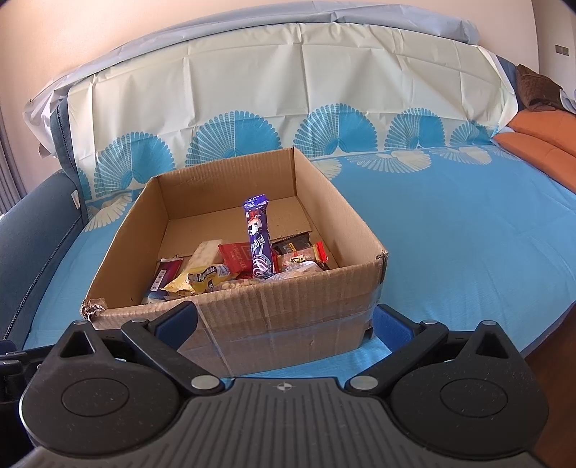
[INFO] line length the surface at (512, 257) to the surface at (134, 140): 90.8 cm
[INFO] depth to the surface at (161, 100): 60.3 cm
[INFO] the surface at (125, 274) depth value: 29.6 cm
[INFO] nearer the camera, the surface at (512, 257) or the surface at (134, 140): the surface at (512, 257)
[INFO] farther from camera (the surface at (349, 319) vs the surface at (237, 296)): the surface at (349, 319)
